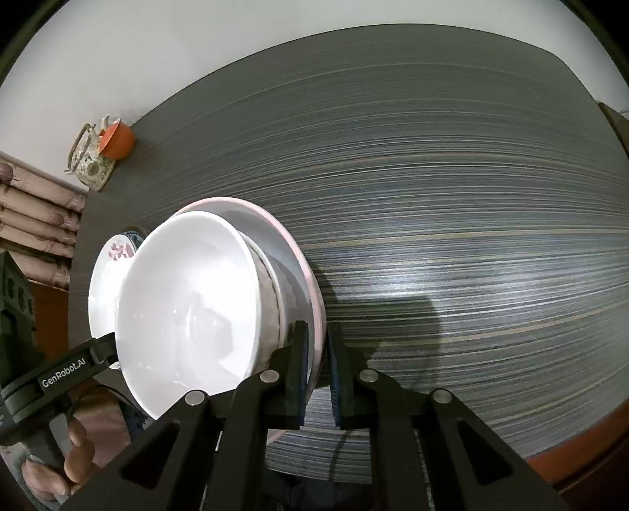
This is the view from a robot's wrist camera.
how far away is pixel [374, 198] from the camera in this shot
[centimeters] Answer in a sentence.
The z-distance from the camera to pixel [374, 198] is 18.0cm.
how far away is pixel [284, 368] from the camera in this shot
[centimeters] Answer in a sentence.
The z-distance from the camera to pixel [284, 368] is 8.6cm.
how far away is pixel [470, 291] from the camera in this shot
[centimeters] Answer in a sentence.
The z-distance from the camera to pixel [470, 291] is 14.7cm.
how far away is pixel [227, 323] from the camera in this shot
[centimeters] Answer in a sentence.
The z-distance from the camera to pixel [227, 323] is 14.2cm.
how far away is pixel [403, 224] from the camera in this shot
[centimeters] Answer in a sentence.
The z-distance from the camera to pixel [403, 224] is 17.0cm.
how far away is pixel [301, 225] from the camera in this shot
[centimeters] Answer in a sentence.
The z-distance from the camera to pixel [301, 225] is 19.3cm.
